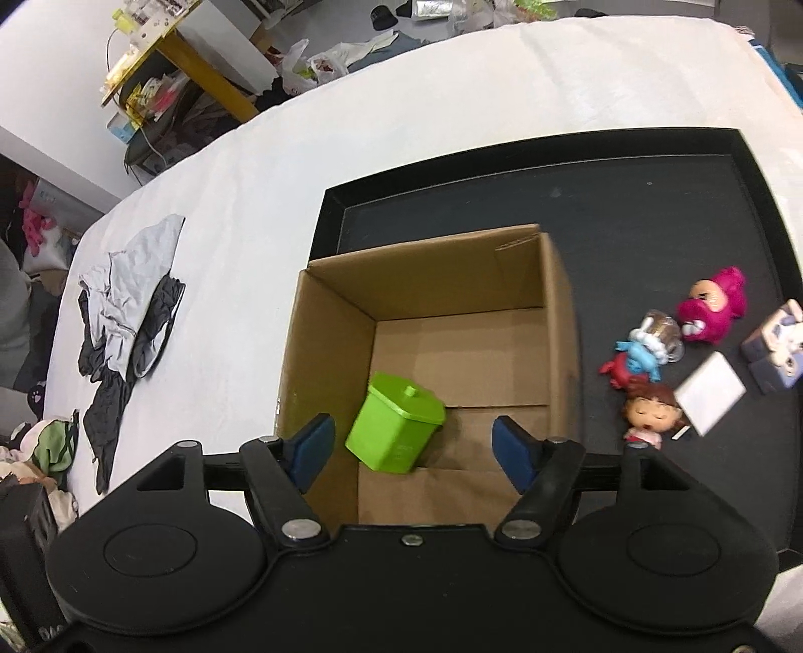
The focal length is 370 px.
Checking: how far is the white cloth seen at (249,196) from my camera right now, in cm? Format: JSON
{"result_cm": 48.6}

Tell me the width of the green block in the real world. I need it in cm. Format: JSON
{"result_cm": 4.8}

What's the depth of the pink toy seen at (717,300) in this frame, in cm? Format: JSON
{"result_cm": 18.3}

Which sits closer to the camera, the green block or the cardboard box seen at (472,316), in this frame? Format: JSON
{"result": "green block"}

